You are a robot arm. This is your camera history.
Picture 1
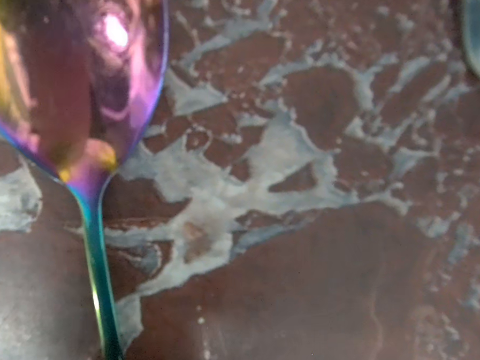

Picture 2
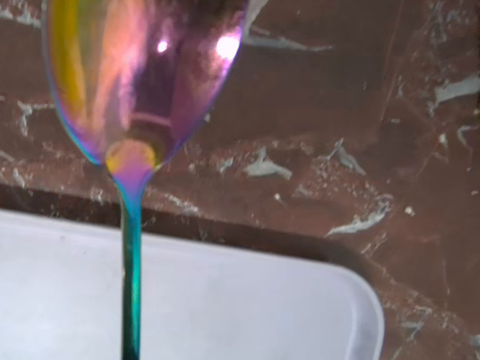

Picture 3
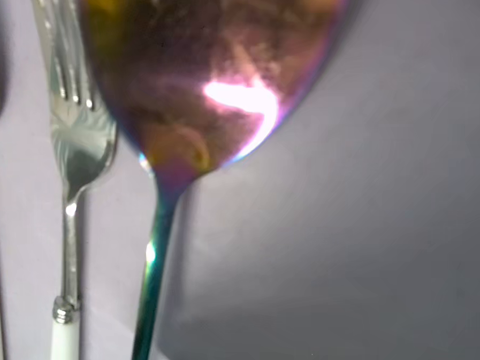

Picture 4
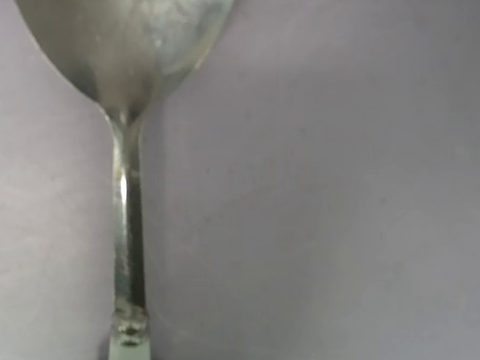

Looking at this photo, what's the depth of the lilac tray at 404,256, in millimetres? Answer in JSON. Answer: {"result_mm": 90}
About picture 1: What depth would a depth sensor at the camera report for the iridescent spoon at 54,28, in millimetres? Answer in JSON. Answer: {"result_mm": 65}
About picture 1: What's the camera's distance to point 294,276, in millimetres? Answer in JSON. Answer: {"result_mm": 97}
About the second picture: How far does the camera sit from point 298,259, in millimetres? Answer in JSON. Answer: {"result_mm": 201}
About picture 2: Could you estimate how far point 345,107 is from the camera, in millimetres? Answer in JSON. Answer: {"result_mm": 218}
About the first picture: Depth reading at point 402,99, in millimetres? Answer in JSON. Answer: {"result_mm": 94}
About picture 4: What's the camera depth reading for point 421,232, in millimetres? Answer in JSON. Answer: {"result_mm": 89}
